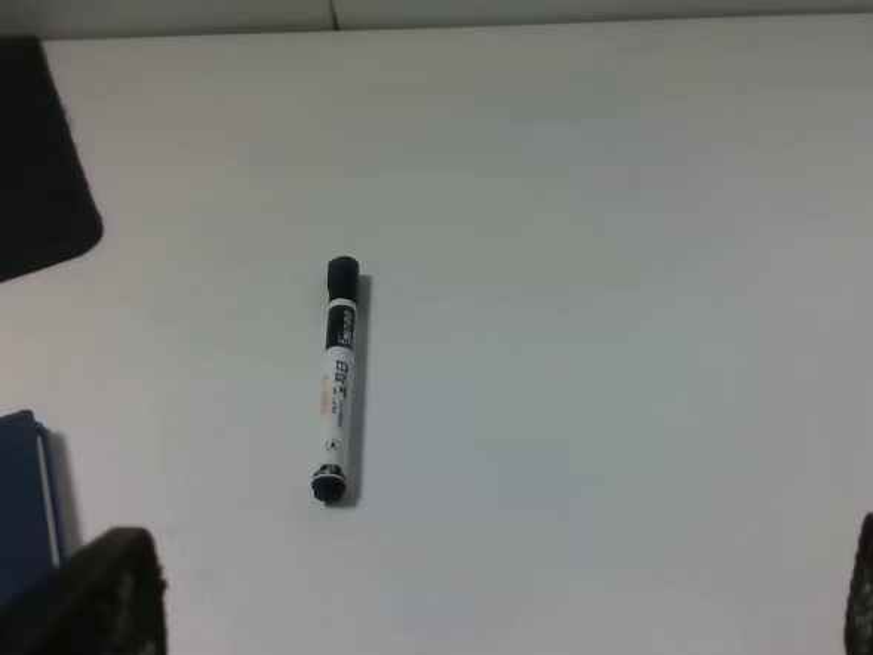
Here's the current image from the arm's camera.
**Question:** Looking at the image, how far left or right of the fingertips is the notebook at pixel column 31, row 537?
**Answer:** left by 18.9 cm

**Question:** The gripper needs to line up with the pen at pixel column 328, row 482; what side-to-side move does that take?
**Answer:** left by 6.7 cm

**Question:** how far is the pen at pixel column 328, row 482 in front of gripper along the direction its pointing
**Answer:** approx. 24.7 cm

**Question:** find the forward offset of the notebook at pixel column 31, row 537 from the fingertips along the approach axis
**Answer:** approx. 22.6 cm

